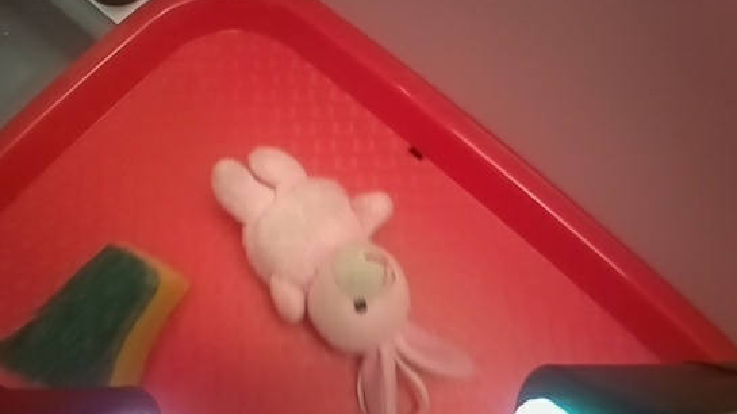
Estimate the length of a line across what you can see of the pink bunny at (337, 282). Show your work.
Physical size ≈ 4.4 cm
Opposite edges: (280, 313), (390, 255)
Apparent size = sqrt((390 - 280)^2 + (313 - 255)^2) = 124 px
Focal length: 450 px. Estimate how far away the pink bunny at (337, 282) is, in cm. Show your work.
Depth = focal length * physical size / apparent size = 450 * 4.4 / 124 = 16.0 cm
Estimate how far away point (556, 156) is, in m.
0.17
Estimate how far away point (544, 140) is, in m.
0.17
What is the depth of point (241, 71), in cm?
20.0
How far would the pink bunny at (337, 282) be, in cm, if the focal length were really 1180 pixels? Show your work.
Depth = focal length * physical size / apparent size = 1180 * 4.4 / 124 = 41.9 cm
